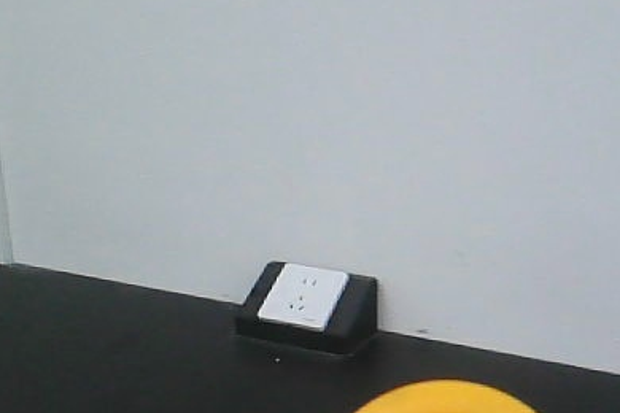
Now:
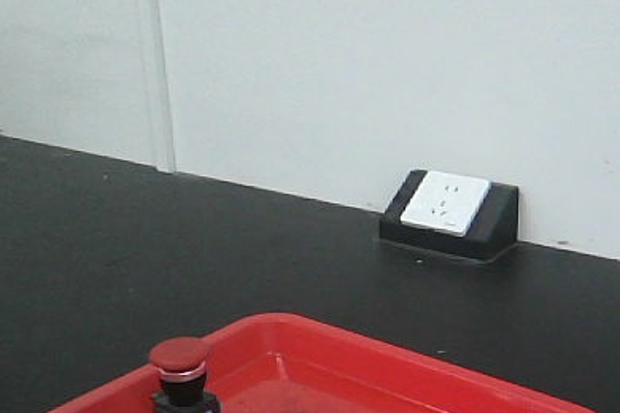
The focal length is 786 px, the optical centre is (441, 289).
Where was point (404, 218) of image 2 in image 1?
[261, 314]
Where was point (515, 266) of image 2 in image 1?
[375, 360]
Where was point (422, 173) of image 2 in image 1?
[279, 266]
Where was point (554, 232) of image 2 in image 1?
[413, 321]
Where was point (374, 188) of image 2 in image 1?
[231, 277]
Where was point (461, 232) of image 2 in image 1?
[320, 327]
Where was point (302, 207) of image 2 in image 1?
[153, 300]
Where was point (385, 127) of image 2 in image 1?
[239, 219]
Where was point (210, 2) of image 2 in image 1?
[48, 91]
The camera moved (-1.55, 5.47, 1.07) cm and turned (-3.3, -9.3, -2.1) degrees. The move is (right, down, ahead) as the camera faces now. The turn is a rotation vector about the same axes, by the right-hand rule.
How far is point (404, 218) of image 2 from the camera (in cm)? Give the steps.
Match in image 1: (261, 314)
Lens distortion: small
With the camera's turn undone = (261, 314) rotated by (3.3, 9.3, 2.1) degrees = (392, 264)
Shift in y = 264 - 218 = 46 px
Pixels from centre = 264 - 289 = -25 px
Depth = (focal length · move down - pixels from centre · move ahead) / shift = (786 · 5.47 - (-25) · 1.07) / 46 = (4299.42 - (-26.75)) / 46 = 4326.17 / 46 = 94.0 cm
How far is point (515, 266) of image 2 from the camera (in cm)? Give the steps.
Match in image 1: (375, 360)
Lens distortion: small
With the camera's turn undone = (375, 360) rotated by (3.3, 9.3, 2.1) degrees = (501, 314)
Shift in y = 314 - 266 = 48 px
Pixels from centre = 314 - 289 = 25 px
Depth = (focal length · move down - pixels from centre · move ahead) / shift = (786 · 5.47 - 25 · 1.07) / 48 = (4299.42 - 26.75) / 48 = 4272.67 / 48 = 89.0 cm
